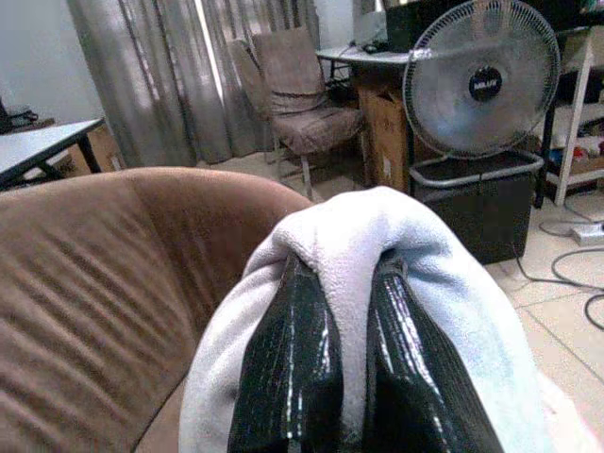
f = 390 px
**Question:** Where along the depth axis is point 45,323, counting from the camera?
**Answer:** 19.0 in

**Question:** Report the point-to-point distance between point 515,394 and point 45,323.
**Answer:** 21.4 in

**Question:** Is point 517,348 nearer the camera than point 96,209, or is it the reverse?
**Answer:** Point 517,348

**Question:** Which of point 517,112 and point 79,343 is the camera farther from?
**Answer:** Point 517,112

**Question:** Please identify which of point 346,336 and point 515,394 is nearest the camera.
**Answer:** Point 346,336

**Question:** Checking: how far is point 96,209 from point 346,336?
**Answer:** 24.6 in

